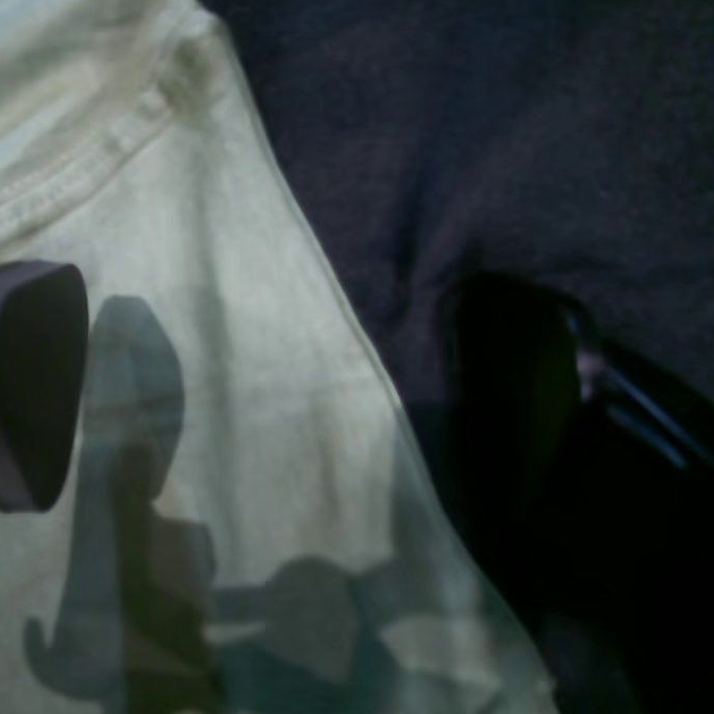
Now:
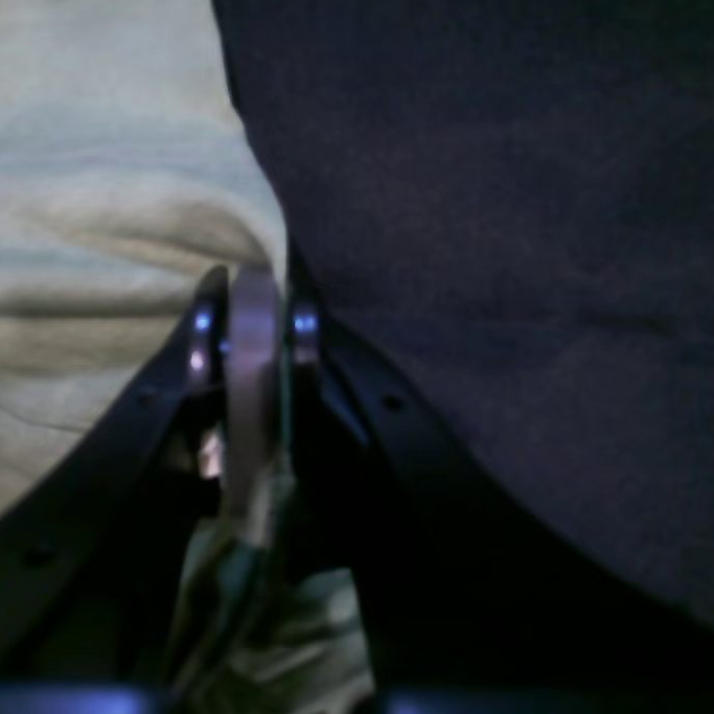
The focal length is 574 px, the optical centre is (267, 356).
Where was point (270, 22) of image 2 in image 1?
out of view
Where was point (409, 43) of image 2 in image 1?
out of view
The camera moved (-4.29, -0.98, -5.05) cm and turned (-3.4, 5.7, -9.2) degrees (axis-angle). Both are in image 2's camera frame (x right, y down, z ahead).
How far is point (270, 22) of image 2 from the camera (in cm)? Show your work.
Same point in image 1: out of view, so can't triangulate
Depth ~ 17.4 cm
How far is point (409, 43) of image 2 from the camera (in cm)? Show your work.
Same point in image 1: out of view, so can't triangulate
Depth ~ 16.9 cm
